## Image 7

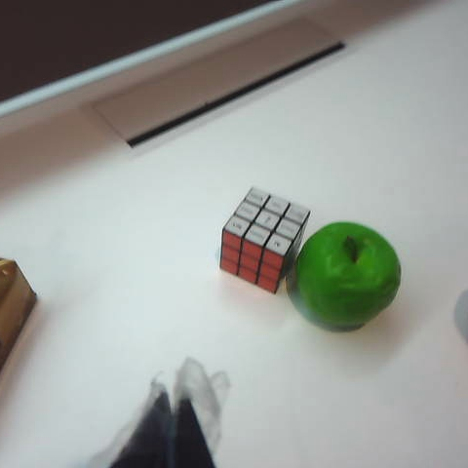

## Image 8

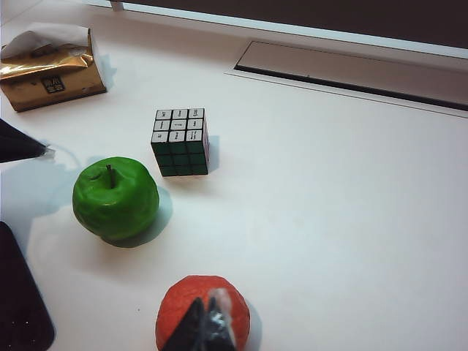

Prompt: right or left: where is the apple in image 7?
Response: right

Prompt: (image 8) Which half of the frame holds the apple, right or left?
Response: left

